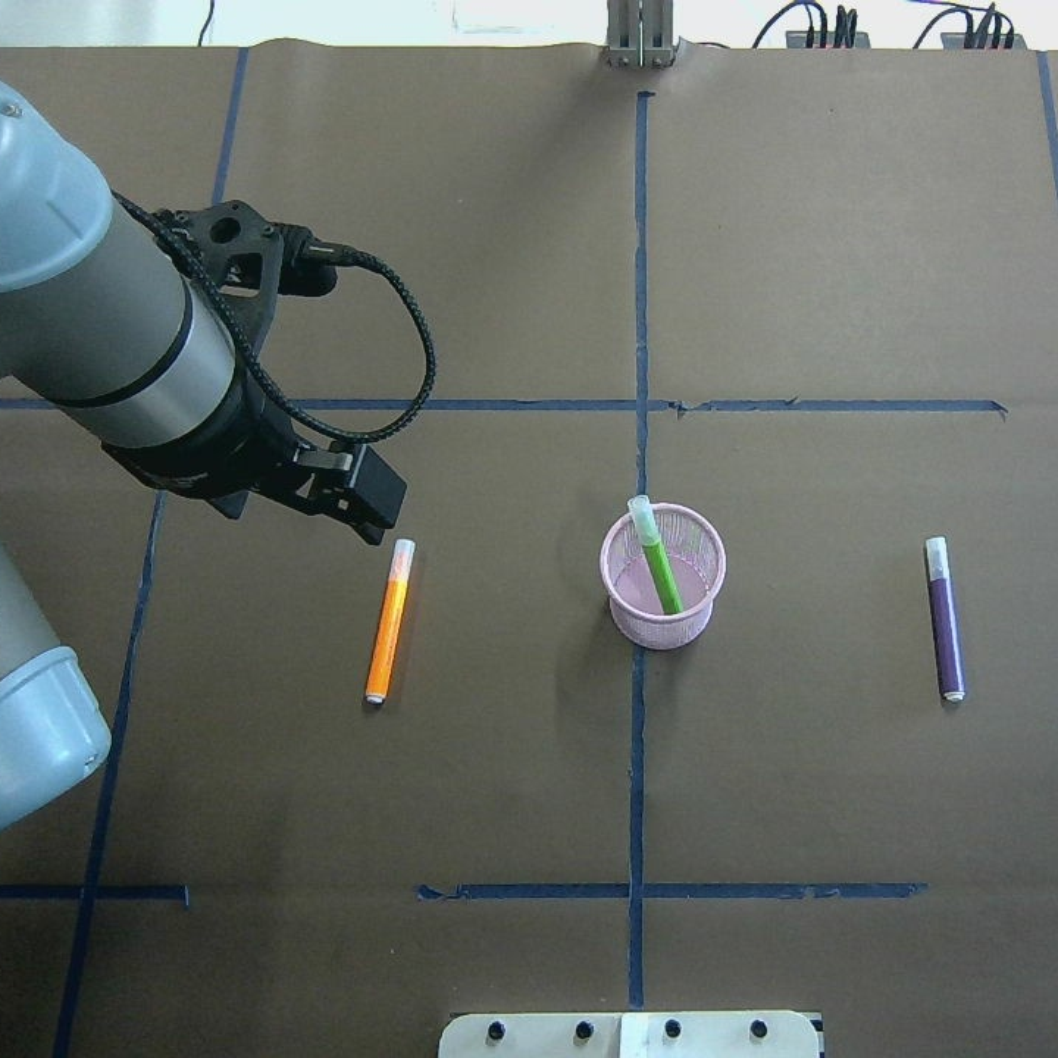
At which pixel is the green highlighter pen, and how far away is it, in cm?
(641, 512), 75.6 cm
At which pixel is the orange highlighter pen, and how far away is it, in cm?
(401, 560), 84.1 cm
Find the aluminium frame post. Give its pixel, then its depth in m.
(639, 33), 0.992 m
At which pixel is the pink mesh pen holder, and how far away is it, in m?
(694, 573), 0.832 m
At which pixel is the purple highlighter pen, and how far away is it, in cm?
(947, 629), 81.7 cm
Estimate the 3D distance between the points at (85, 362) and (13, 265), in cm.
5.4
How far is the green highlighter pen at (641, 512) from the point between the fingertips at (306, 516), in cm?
24.0
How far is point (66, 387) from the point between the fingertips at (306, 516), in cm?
23.3
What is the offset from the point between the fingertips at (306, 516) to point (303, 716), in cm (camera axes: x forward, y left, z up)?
17.2, 6.2, -15.3
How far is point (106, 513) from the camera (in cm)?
85.7
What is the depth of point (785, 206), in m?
0.98
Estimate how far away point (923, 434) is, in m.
0.89
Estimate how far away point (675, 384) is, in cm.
90.7
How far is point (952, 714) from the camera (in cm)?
80.1
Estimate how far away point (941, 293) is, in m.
0.94
